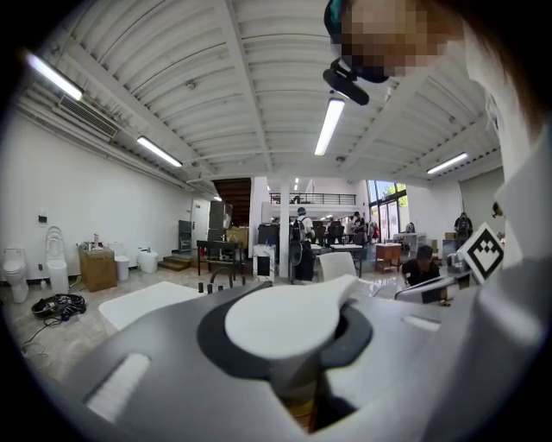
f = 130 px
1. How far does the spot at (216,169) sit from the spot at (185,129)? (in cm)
approx. 161.1 centimeters
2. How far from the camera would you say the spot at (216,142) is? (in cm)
approx. 229.9 centimeters
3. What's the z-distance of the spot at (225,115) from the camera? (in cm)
approx. 162.9 centimeters
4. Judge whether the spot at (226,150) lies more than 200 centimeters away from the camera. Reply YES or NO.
YES
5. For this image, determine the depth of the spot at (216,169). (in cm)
approx. 336.5 centimeters
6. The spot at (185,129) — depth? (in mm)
approx. 1769 millimeters
